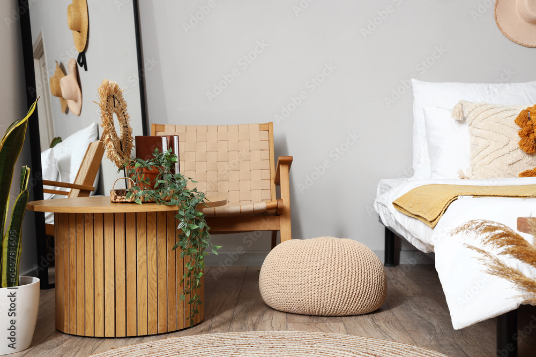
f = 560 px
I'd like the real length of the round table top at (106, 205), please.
0.71 m.
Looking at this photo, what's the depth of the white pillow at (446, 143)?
2.81 m.
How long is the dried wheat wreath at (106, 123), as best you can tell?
0.34 m.
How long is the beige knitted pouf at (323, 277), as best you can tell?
0.51 m.
